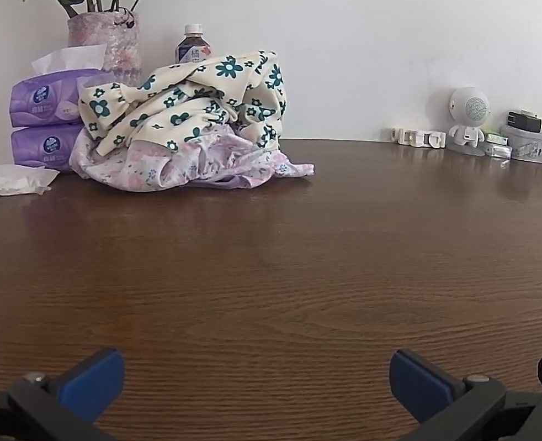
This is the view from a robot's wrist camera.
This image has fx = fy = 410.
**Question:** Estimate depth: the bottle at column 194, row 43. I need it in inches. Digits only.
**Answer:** 25.5

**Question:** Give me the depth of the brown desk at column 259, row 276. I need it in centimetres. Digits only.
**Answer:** 27.0

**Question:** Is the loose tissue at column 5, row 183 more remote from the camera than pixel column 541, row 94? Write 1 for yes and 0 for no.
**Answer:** 0

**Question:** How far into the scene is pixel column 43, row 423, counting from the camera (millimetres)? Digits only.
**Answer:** 65

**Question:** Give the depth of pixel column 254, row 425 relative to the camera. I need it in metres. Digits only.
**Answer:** 0.153

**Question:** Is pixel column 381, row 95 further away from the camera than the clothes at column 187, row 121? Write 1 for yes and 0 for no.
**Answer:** 1

